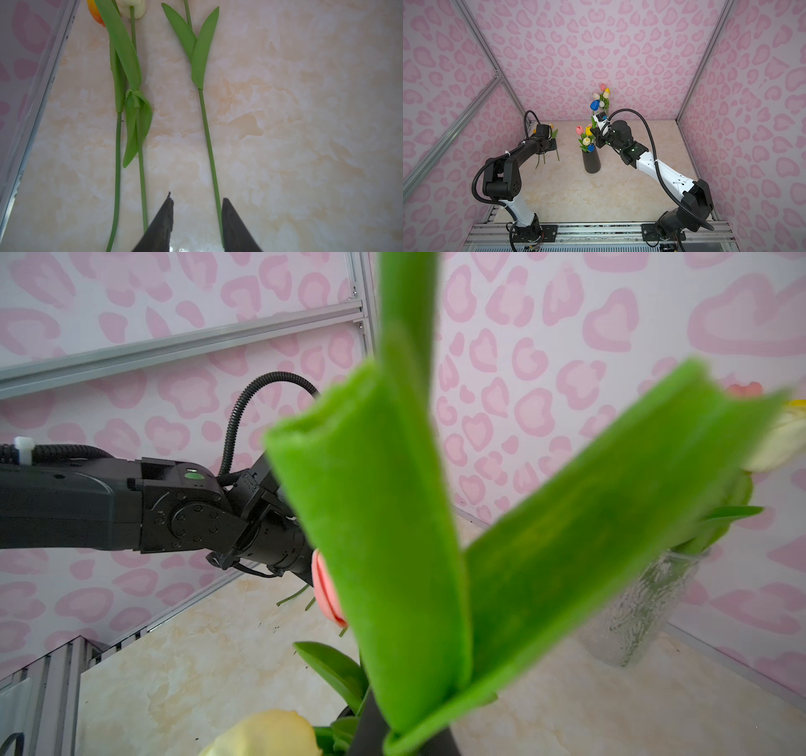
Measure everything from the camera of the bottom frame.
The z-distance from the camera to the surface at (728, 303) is 27 centimetres.
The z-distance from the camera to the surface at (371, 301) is 60 centimetres.
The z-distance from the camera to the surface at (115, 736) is 39 centimetres.
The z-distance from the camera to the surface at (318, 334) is 59 centimetres.
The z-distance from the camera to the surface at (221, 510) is 26 centimetres.
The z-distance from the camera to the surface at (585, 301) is 35 centimetres.
